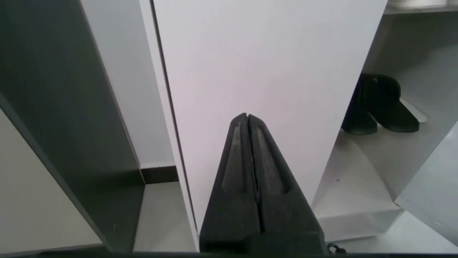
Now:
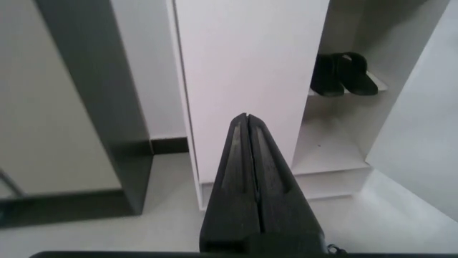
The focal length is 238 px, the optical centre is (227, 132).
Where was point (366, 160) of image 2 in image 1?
[395, 200]
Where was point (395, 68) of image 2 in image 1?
[441, 98]
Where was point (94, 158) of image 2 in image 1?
[64, 214]
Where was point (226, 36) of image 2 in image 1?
[232, 72]
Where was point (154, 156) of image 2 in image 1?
[146, 186]
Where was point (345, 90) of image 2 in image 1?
[377, 125]
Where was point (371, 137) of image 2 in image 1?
[404, 175]
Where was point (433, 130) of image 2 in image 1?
out of view
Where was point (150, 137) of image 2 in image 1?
[140, 166]
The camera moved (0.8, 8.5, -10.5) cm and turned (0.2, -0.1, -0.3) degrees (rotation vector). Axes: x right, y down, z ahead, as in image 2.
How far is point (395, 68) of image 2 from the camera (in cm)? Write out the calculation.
In image 1: (441, 98)
Lens distortion: small
With the camera's turn undone = (441, 98) rotated by (-0.2, 0.1, 0.3) degrees = (442, 100)
Parallax in x = 442 − 395 = 47 px
Pixels from centre = 442 − 227 = 215 px
Depth = (focal length × move right − pixels from centre × move ahead) ÷ parallax = (238 × 0.8 − 215 × (-10.5)) ÷ 47 = (190.4 − (-2257.5)) ÷ 47 = 2447.9 ÷ 47 = 52.1 cm
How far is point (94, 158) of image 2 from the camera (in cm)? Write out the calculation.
In image 1: (64, 214)
Lens distortion: small
With the camera's turn undone = (64, 214) rotated by (-0.2, 0.1, 0.3) degrees = (64, 214)
Parallax in y = 214 − 158 = 56 px
Pixels from centre = 214 − 132 = 82 px
Depth = (focal length × move down − pixels from centre × move ahead) ÷ parallax = (238 × 8.5 − 82 × (-10.5)) ÷ 56 = (2023 − (-861)) ÷ 56 = 2884 ÷ 56 = 51.5 cm
